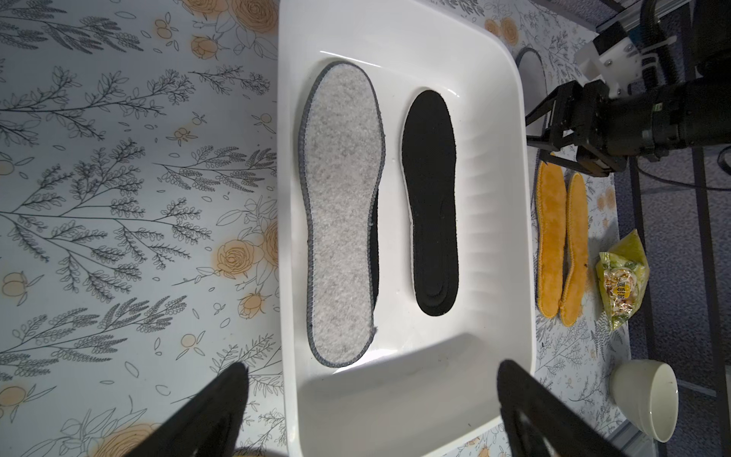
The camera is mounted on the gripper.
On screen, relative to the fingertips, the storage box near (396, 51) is higher.
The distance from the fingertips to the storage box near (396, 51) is 26.9 centimetres.
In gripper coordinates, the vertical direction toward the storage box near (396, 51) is up.
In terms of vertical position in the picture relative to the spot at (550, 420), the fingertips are further up.
